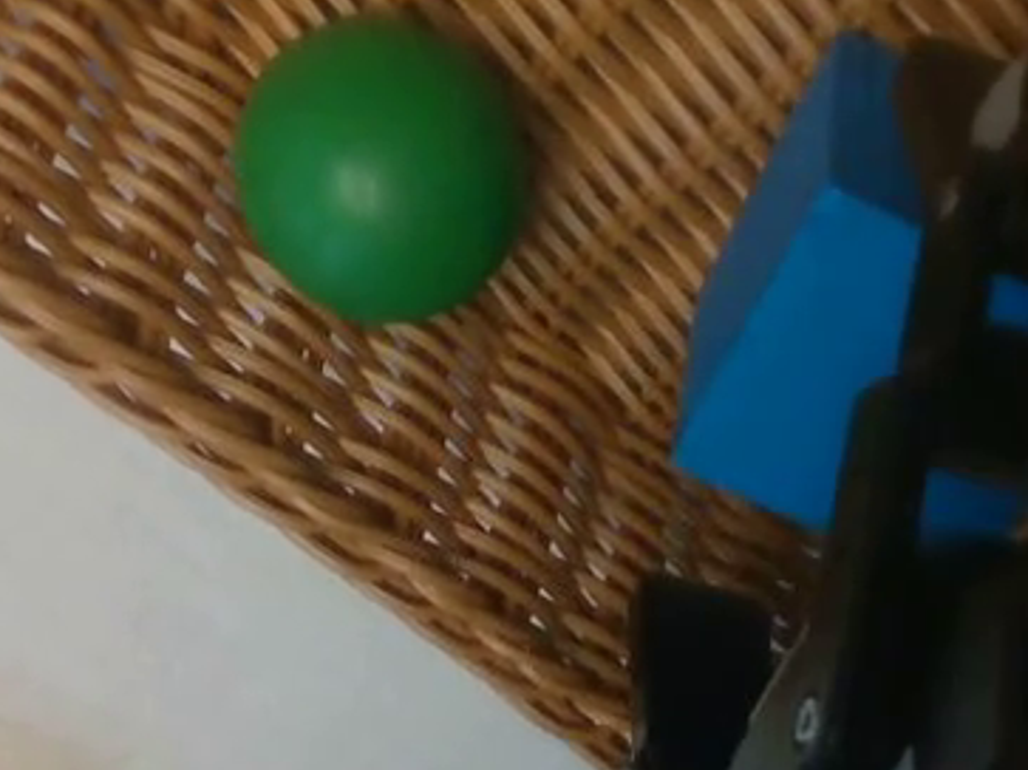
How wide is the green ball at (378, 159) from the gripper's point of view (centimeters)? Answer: About 4.3 centimeters across.
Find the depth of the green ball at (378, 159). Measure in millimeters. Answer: The depth is 243 millimeters.
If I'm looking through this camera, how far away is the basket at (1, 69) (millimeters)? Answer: The basket at (1, 69) sits about 256 millimeters away.
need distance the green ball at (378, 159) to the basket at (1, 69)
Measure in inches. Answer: Roughly 2.4 inches.
